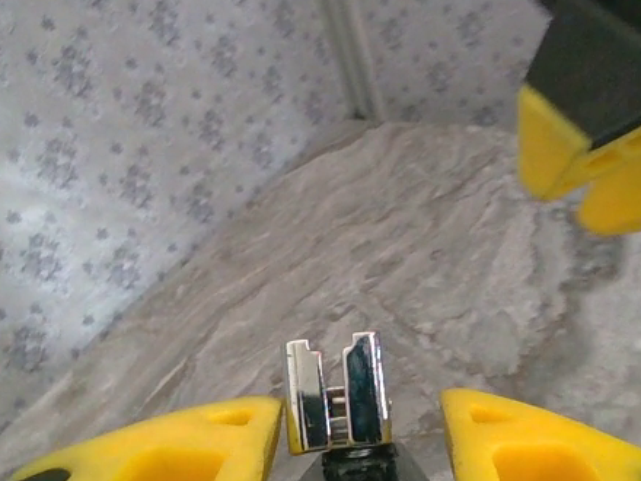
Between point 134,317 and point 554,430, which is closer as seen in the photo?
point 554,430

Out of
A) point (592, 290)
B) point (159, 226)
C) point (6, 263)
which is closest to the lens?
point (592, 290)

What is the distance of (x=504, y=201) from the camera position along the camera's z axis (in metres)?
0.560

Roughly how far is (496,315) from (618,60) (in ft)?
1.020

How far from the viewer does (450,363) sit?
1.407ft

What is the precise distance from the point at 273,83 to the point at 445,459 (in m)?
0.700

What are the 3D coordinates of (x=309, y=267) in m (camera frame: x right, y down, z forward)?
(-0.010, 0.026, 0.570)

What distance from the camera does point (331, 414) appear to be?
0.099 m

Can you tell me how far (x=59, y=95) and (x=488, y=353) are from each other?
436 mm

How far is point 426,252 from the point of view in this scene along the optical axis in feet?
1.757

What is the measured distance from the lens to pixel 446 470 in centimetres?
7.1

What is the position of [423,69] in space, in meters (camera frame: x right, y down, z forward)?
(0.143, -0.238, 0.774)

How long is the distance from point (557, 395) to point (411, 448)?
104 mm

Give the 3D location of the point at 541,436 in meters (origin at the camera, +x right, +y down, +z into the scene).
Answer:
(0.028, 0.024, 0.071)

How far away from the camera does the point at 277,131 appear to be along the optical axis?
0.748 metres

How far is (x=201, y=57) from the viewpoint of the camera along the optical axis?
63.9cm

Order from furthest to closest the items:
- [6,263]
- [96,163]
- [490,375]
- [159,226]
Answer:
1. [159,226]
2. [96,163]
3. [6,263]
4. [490,375]

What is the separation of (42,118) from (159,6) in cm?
17.2

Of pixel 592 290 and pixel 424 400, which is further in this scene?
pixel 592 290

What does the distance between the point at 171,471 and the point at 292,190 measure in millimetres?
636

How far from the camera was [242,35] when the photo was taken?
0.678 m

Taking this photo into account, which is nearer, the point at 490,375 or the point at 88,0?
the point at 490,375

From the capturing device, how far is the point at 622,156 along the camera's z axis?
0.585 ft
